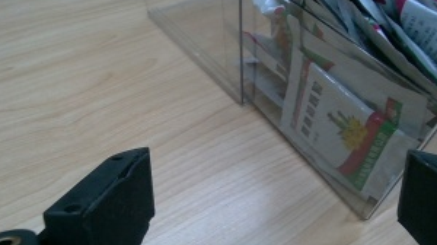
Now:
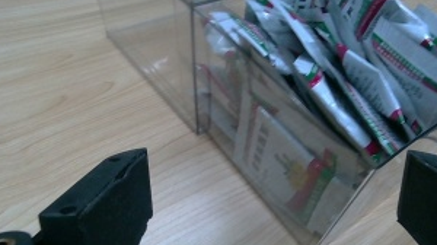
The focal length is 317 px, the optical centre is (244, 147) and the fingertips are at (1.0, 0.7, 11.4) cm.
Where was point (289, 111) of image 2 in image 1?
[346, 62]
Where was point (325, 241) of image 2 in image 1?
[382, 206]
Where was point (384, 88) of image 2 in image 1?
out of view
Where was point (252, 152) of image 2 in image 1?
[302, 115]
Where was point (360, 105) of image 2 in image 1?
[422, 57]
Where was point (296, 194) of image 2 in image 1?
[351, 155]
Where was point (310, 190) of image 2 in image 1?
[369, 147]
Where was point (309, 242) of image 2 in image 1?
[363, 209]
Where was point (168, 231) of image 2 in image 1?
[217, 196]
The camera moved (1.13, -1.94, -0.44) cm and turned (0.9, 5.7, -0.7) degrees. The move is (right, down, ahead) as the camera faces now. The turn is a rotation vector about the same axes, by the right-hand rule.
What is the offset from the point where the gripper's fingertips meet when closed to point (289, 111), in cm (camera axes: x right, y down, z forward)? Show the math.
Match in image 1: (346, 62)
Lens distortion: small
Corrected for the turn = (346, 62) rotated by (-0.9, -5.7, 0.7) degrees = (313, 71)
Disparity in y = 71 − 111 = -40 px
Pixels from centre = 71 − 147 = -76 px
Depth = (focal length × move down − pixels from centre × move ahead) ÷ disparity = (317 × (-1.94) − (-76) × (-0.44)) ÷ (-40) = (-614.98 − 33.44) ÷ (-40) = -648.42 ÷ (-40) = 16.2 cm
Right of the camera = (x − centre x) × depth ÷ focal length = (289 − 244) × 16.2 ÷ 317 = 2.3 cm
Down from the camera = (y − centre y) × depth ÷ focal length = (111 − 147) × 16.2 ÷ 317 = -1.8 cm
Offset = (right, down, depth) − fingertips = (2.3, -1.8, 16.2) − (1.0, 0.7, 11.4) = (1.3, -2.5, 4.8) cm
Is that point where the fingertips would close? no
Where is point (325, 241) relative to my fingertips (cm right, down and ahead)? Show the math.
Match in image 1: (382, 206)
Lens distortion: small
Corrected for the turn = (382, 206) rotated by (-0.9, -5.7, 0.7) degrees = (346, 210)
Disparity in y = 210 − 241 = -31 px
Pixels from centre = 210 − 147 = 63 px
Depth = (focal length × move down − pixels from centre × move ahead) ÷ disparity = (317 × (-1.94) − 63 × (-0.44)) ÷ (-31) = (-614.98 − (-27.72)) ÷ (-31) = -587.26 ÷ (-31) = 18.9 cm
Right of the camera = (x − centre x) × depth ÷ focal length = (325 − 244) × 18.9 ÷ 317 = 4.8 cm
Down from the camera = (y − centre y) × depth ÷ focal length = (241 − 147) × 18.9 ÷ 317 = 5.6 cm
Offset = (right, down, depth) − fingertips = (4.8, 5.6, 18.9) − (1.0, 0.7, 11.4) = (3.8, 4.9, 7.5) cm
Is that point where the fingertips would close? no
